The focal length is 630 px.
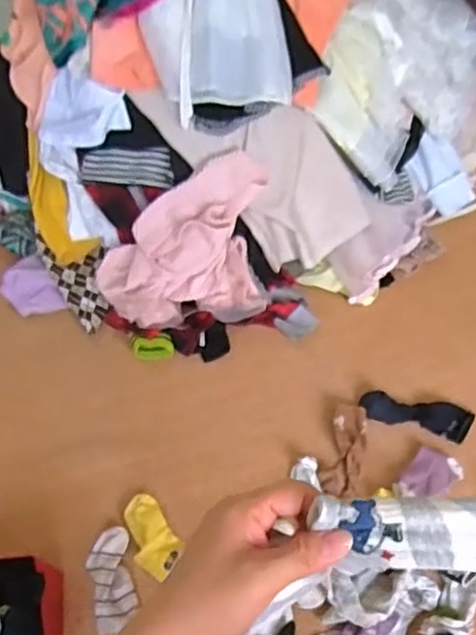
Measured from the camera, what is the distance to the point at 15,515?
101.0cm

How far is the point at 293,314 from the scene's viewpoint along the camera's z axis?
112.5 cm

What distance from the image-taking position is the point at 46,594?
2.730ft

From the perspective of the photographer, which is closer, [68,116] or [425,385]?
[425,385]

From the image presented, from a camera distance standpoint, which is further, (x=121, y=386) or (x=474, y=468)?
(x=121, y=386)

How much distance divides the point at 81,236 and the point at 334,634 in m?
0.833

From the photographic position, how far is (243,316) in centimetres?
112.4

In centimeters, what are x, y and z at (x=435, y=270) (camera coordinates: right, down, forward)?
(35.7, -8.2, 114.5)

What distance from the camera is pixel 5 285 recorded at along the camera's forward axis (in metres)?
1.216

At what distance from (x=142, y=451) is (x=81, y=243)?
424 mm

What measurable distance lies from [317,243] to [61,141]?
0.465m

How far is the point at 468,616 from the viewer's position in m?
0.782

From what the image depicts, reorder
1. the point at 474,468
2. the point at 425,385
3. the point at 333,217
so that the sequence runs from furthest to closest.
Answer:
the point at 333,217, the point at 425,385, the point at 474,468

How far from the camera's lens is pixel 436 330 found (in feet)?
3.562

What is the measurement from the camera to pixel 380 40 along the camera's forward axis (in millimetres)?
1216

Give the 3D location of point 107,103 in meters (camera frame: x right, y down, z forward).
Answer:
(-0.202, -0.330, 1.136)

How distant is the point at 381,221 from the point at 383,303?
152 mm

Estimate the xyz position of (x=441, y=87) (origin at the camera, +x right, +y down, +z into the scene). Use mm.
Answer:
(377, -412, 1233)

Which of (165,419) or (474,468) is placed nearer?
(474,468)

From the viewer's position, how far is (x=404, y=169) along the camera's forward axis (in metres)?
1.224

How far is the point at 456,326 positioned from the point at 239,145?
18.49 inches

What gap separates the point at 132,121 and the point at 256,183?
0.756 feet

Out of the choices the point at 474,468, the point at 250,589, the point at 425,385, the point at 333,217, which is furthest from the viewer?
the point at 333,217
